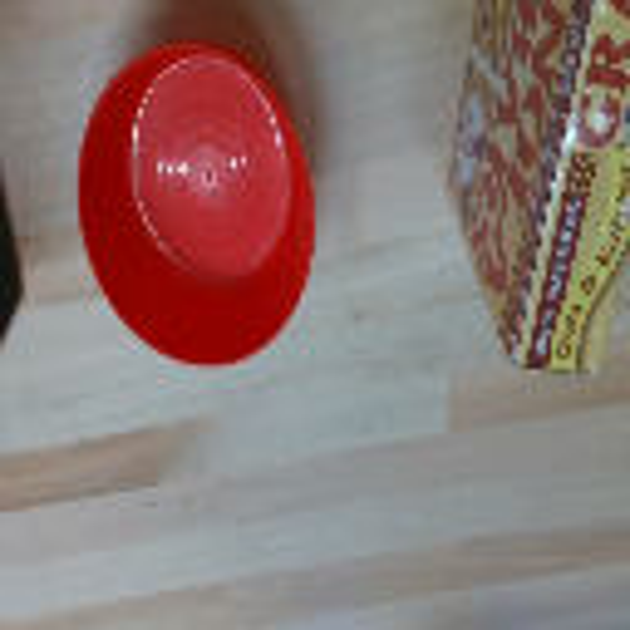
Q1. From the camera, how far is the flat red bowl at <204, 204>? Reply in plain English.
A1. Depth: 324 mm.

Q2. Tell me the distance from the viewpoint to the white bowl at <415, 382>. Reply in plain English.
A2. No white bowl in view, so I can't say.

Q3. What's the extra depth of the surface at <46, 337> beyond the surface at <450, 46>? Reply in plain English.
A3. 49 mm farther.

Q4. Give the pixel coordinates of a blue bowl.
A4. I can't tell, because I don't see any blue bowl.

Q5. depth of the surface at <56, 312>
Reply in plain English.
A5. Its depth is about 352 mm.

